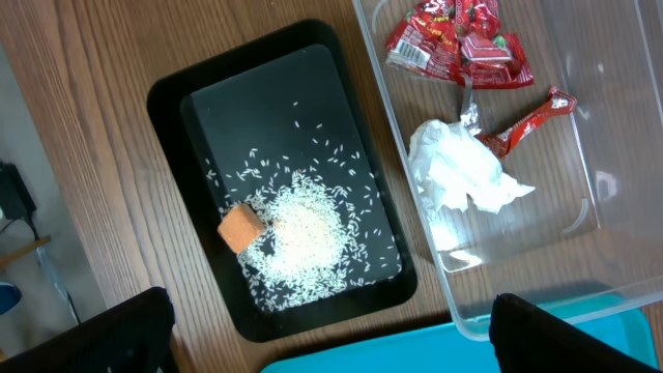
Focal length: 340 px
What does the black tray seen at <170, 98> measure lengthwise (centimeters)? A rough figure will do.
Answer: 28 centimeters end to end.
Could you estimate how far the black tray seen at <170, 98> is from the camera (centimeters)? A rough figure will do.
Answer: 33 centimeters, roughly.
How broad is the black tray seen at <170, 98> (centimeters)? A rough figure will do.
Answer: Looks like 19 centimeters.
